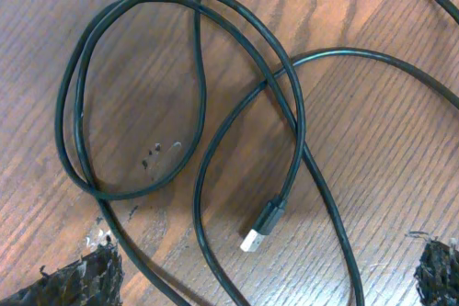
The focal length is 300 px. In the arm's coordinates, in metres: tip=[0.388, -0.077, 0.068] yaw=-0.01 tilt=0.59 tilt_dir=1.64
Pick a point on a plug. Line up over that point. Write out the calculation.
Plug: pixel (273, 210)
Where the gripper would land: (271, 246)
Error right in the image ≈ 0.002 m
Error up in the image ≈ 0.020 m
Image right, in the arm's axes = (cos(yaw), sin(yaw)) = (cos(-0.01), sin(-0.01)) = (1.000, -0.010)
Image up, in the arm's axes = (-sin(yaw), cos(yaw)) = (0.010, 1.000)
Move = error right × image right + error up × image up = 0.002 × (1.000, -0.010) + 0.020 × (0.010, 1.000) = (0.002, 0.020) m
Target = tip + move = (0.388, -0.077) + (0.002, 0.020) = (0.390, -0.057) m
Distance to move = √(0.002² + 0.020²) = 0.02010 m
Lined up before moving (within 0.02 m)? 0.02010 ≥ 0.02, so no
